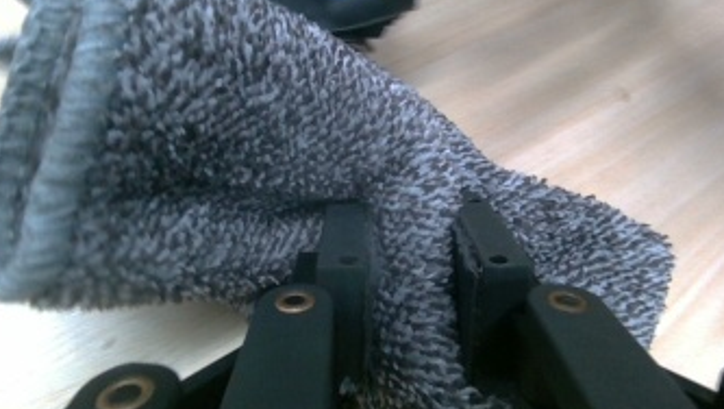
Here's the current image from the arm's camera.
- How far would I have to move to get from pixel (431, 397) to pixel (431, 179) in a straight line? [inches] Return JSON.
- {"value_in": 1.6}
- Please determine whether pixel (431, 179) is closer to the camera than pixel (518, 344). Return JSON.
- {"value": false}
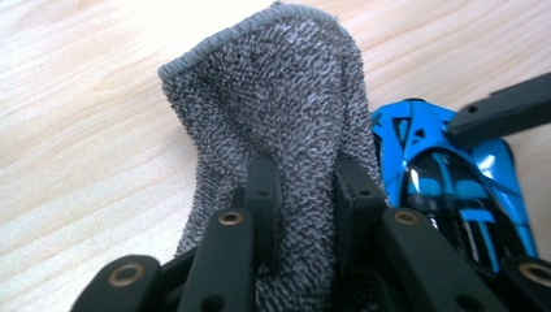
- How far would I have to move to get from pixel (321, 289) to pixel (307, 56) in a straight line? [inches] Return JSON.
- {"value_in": 2.6}
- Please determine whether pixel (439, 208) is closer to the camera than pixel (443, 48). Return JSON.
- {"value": true}
